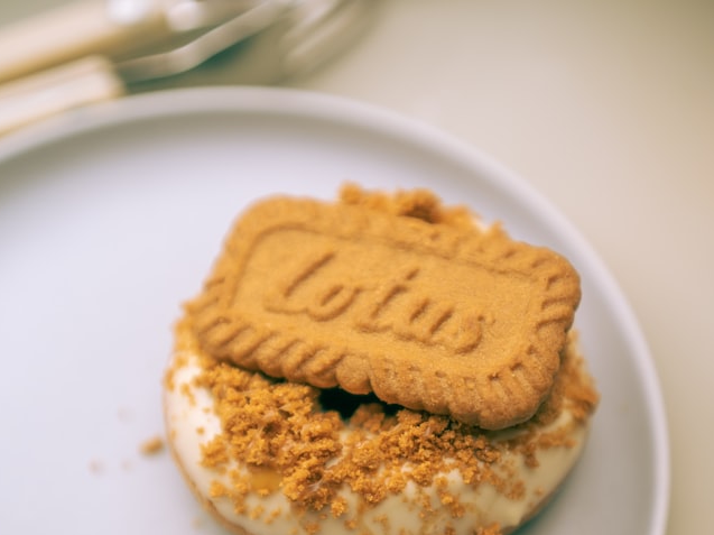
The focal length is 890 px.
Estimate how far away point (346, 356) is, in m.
0.142
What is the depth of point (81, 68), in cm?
19.0
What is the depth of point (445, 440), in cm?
14.3
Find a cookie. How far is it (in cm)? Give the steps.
Position in the image: (391, 304)
Edges: (210, 277), (566, 331)
Span in the image = sqrt((566 - 210)^2 + (331 - 277)^2) = 360 px
Real span: about 6.0 cm
Depth = focal length * real span / span in the image = 890 * 6.0 / 360 = 14.8 cm
